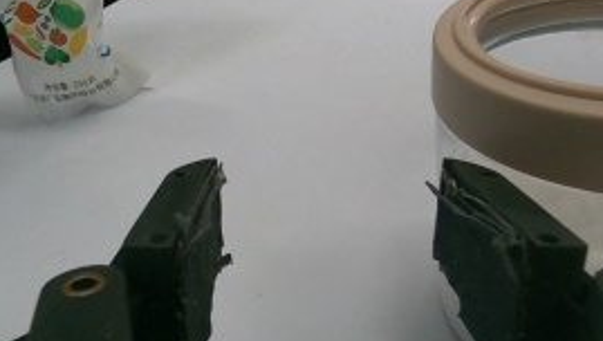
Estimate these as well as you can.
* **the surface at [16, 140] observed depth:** 313 millimetres.
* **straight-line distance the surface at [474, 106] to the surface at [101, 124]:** 270 millimetres.
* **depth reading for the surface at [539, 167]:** 89 millimetres.
